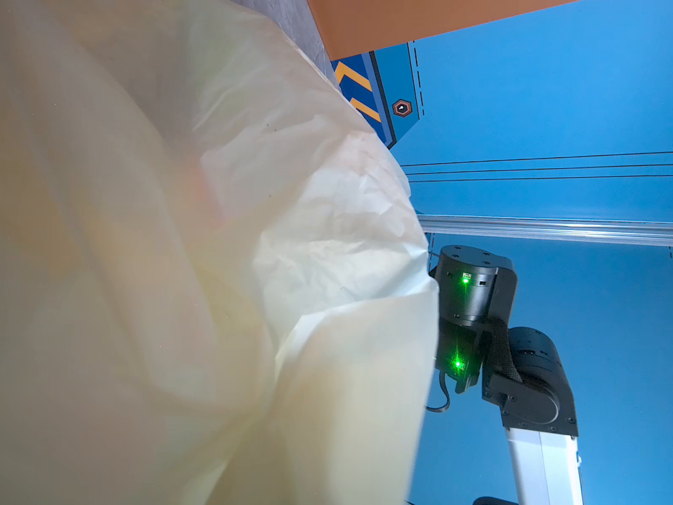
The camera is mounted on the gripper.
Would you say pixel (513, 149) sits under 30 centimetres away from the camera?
no
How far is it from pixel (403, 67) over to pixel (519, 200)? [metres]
Around 0.505 metres, point to point.
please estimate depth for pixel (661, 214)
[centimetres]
Pixel (661, 214) sits about 71.3 centimetres away.
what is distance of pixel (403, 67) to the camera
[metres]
0.554 metres.
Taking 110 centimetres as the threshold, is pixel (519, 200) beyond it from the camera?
no
